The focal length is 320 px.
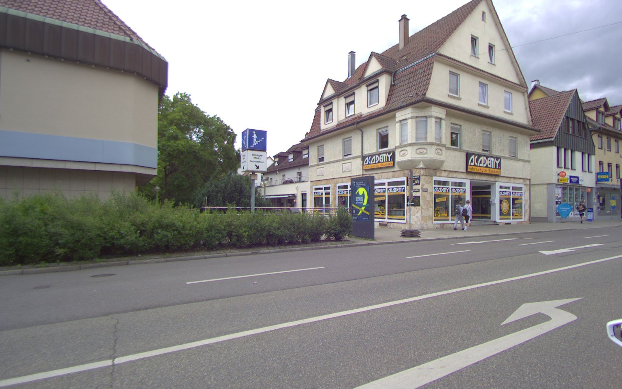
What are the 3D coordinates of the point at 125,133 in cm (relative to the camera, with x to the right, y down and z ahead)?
(-806, -263, 1369)

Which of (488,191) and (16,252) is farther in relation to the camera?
(488,191)

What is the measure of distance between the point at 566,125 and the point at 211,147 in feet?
113

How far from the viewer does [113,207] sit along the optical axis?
30.5ft

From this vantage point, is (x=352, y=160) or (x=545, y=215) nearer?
(x=352, y=160)

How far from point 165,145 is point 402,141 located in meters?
23.4

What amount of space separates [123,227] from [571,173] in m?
35.3

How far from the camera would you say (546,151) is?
27217 millimetres

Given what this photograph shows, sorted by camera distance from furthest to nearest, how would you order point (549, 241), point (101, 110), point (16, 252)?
point (101, 110), point (549, 241), point (16, 252)

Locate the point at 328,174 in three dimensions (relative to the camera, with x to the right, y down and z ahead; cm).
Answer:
(122, -178, 2683)

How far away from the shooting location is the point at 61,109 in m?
12.6

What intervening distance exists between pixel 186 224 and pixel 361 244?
6.14m

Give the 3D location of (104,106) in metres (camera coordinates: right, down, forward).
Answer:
(-8.71, -3.63, 13.28)

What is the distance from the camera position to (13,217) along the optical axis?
24.1 feet

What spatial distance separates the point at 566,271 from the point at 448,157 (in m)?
14.1

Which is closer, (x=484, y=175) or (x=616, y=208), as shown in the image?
(x=484, y=175)

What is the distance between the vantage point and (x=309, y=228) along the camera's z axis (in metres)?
11.5

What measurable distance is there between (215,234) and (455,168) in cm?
1627

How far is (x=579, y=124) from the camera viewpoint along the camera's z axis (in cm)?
3074

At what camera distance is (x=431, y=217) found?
19.1 meters

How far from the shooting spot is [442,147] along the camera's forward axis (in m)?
19.1

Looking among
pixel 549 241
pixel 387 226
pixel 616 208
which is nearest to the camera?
pixel 549 241

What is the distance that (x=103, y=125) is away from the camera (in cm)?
1331
